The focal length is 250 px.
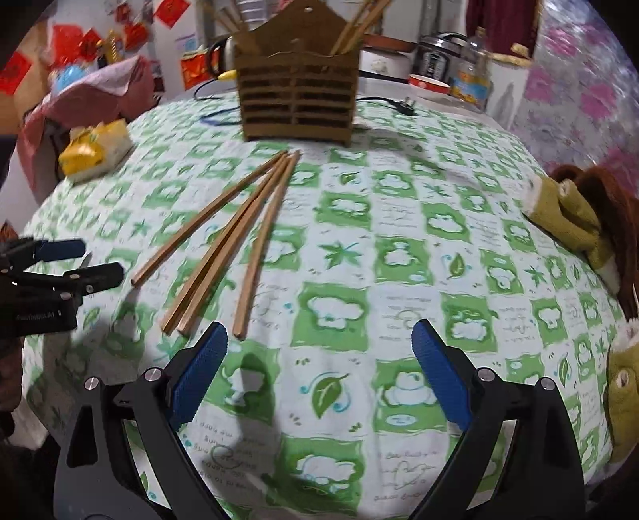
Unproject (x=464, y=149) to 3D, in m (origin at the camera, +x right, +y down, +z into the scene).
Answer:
(0.220, -0.163, 0.303)

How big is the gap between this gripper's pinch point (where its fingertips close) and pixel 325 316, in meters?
0.01

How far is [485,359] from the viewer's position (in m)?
0.12

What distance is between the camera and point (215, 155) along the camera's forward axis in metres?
0.26

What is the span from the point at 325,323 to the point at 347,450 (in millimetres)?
74

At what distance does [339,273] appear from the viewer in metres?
0.16

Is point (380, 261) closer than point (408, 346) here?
No

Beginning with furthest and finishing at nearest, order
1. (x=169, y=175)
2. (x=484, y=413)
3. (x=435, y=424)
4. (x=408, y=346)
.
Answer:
(x=169, y=175), (x=408, y=346), (x=435, y=424), (x=484, y=413)

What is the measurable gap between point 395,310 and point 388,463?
0.09m

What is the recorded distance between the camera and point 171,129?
0.33m

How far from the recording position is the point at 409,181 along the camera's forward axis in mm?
234

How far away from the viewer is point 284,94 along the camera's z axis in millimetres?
240

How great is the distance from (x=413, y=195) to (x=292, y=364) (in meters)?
0.18

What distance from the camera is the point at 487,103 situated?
0.65 m

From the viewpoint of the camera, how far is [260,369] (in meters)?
0.12

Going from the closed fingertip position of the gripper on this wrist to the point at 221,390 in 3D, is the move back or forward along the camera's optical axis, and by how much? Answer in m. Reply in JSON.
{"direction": "back", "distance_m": 0.018}

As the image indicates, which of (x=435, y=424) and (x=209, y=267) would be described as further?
(x=209, y=267)

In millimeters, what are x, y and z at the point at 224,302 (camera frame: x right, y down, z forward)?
(-61, 30, 147)

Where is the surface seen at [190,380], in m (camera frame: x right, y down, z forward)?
(-0.048, 0.046, 0.073)

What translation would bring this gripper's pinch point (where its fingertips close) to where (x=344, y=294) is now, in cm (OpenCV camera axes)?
(1.4, -1.3, 2.4)

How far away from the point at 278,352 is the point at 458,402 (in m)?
0.10

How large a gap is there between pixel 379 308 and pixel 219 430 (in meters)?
0.12

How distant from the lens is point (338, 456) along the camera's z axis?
92 mm

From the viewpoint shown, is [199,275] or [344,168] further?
[344,168]

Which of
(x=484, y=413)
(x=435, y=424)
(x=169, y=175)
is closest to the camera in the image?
(x=484, y=413)

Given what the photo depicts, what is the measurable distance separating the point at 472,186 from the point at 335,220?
18.0 cm

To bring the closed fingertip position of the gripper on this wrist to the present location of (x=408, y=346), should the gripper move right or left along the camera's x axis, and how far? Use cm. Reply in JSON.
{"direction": "right", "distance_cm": 5.1}
